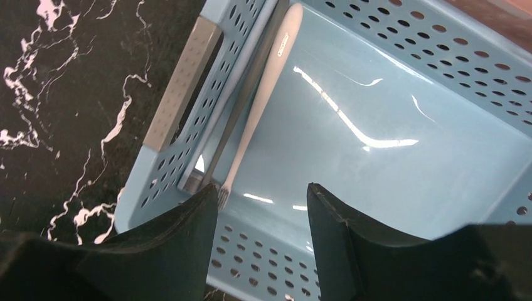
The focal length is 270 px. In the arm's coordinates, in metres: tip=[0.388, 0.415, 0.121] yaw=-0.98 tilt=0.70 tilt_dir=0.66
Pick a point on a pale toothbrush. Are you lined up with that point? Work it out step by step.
Pale toothbrush: at (260, 94)
Going straight down, the gripper lands at: (268, 155)
Offset right in the picture ≈ -0.006 m
Offset up in the picture ≈ 0.054 m
Picture right, in the arm's axes = (cos(yaw), sin(yaw)) = (cos(-0.98), sin(-0.98)) = (0.557, -0.830)
Picture up, in the arm's axes = (-sin(yaw), cos(yaw)) = (0.830, 0.557)
Move = offset right × picture right + offset up × picture up = -0.006 × (0.557, -0.830) + 0.054 × (0.830, 0.557) = (0.041, 0.035) m
Target = tip + move = (0.388, 0.415) + (0.041, 0.035) = (0.429, 0.450) m
Length of the move = √(0.041² + 0.035²) = 0.054 m
Lined up (within 0.02 m)? 0.054 ≥ 0.02, so no
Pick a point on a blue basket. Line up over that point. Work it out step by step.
Blue basket: at (377, 157)
Going straight down, the gripper lands at: (268, 155)
Offset right in the picture ≈ 0.096 m
Offset up in the picture ≈ -0.001 m
Picture right, in the arm's axes = (cos(yaw), sin(yaw)) = (cos(-0.98), sin(-0.98)) = (0.557, -0.830)
Picture up, in the arm's axes = (-sin(yaw), cos(yaw)) = (0.830, 0.557)
Move = offset right × picture right + offset up × picture up = 0.096 × (0.557, -0.830) + (-0.001) × (0.830, 0.557) = (0.053, -0.080) m
Target = tip + move = (0.388, 0.415) + (0.053, -0.080) = (0.441, 0.335) m
Length of the move = √(0.053² + (-0.080)²) = 0.096 m
Lined up to begin with (within 0.02 m)? 0.096 ≥ 0.02, so no
